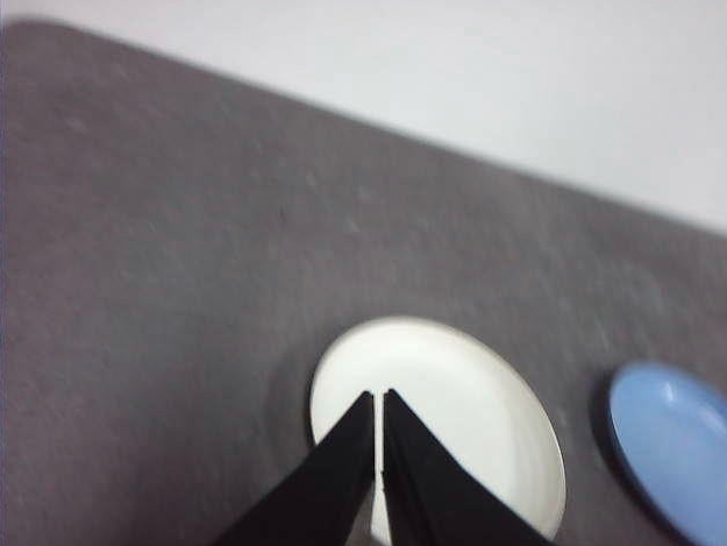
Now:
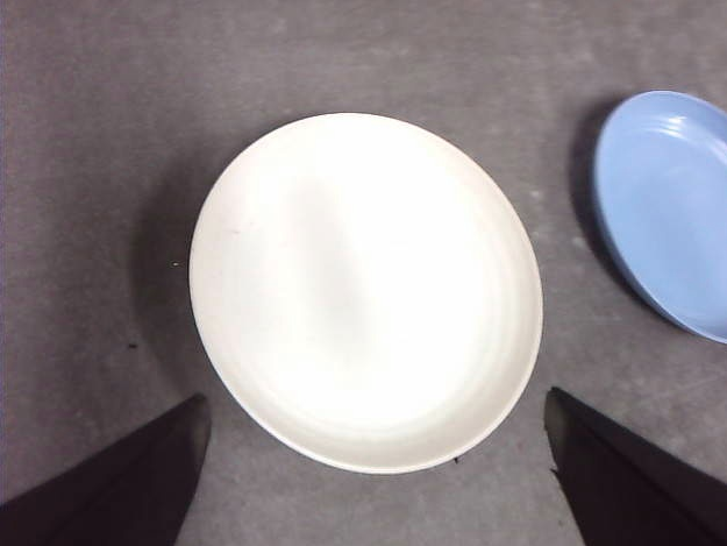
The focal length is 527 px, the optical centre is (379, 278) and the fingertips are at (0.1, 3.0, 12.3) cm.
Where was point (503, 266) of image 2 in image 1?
[535, 456]
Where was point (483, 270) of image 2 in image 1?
[518, 456]
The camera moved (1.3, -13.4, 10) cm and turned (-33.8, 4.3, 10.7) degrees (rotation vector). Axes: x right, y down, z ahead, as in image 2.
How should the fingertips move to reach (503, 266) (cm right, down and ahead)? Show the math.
In image 1: (535, 456)
Lens distortion: small
Without the rotation = (535, 456) rotated by (33.8, -4.3, -10.7) degrees = (492, 109)
Disparity in y = 109 - 266 = -157 px
Pixels from centre = 109 - 278 = -169 px
Depth = (focal length * move down - pixels from centre * move ahead) / disparity = (527 * (-13.4) - (-169) * 10) / (-157) = (-7061.8 - (-1690)) / (-157) = -5371.8 / (-157) = 34.2 cm
Right of the camera = (x - centre x) * depth / focal length = (503 - 379) * 34.2 / 527 = 8.0 cm
Down from the camera = (y - centre y) * depth / focal length = (266 - 278) * 34.2 / 527 = -0.8 cm
From the fingertips = (right, down, depth) - fingertips = (8.0, -0.8, 34.2) - (0.1, 3.0, 12.3) = (7.9, -3.8, 21.9) cm
Between the fingers? no
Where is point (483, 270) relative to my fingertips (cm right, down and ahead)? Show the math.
In image 1: (518, 456)
Lens distortion: small
Without the rotation = (518, 456) rotated by (33.8, -4.3, -10.7) degrees = (475, 112)
Disparity in y = 112 - 270 = -158 px
Pixels from centre = 112 - 278 = -166 px
Depth = (focal length * move down - pixels from centre * move ahead) / disparity = (527 * (-13.4) - (-166) * 10) / (-158) = (-7061.8 - (-1660)) / (-158) = -5401.8 / (-158) = 34.2 cm
Right of the camera = (x - centre x) * depth / focal length = (483 - 379) * 34.2 / 527 = 6.7 cm
Down from the camera = (y - centre y) * depth / focal length = (270 - 278) * 34.2 / 527 = -0.5 cm
From the fingertips = (right, down, depth) - fingertips = (6.7, -0.5, 34.2) - (0.1, 3.0, 12.3) = (6.6, -3.5, 21.9) cm
Between the fingers? no
